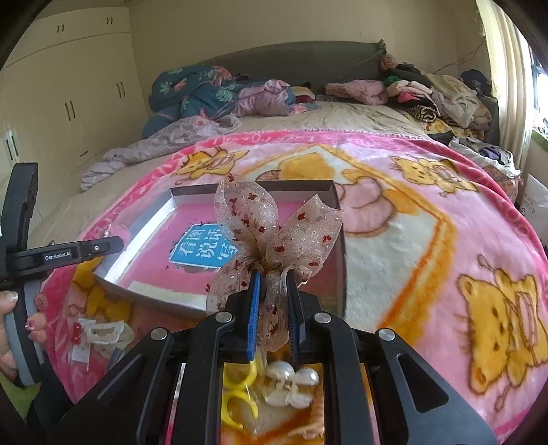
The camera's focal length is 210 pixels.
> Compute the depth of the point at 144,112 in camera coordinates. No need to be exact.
220 centimetres
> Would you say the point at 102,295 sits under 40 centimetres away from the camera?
yes
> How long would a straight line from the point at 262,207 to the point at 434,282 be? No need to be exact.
20 centimetres
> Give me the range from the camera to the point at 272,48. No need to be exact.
148 centimetres
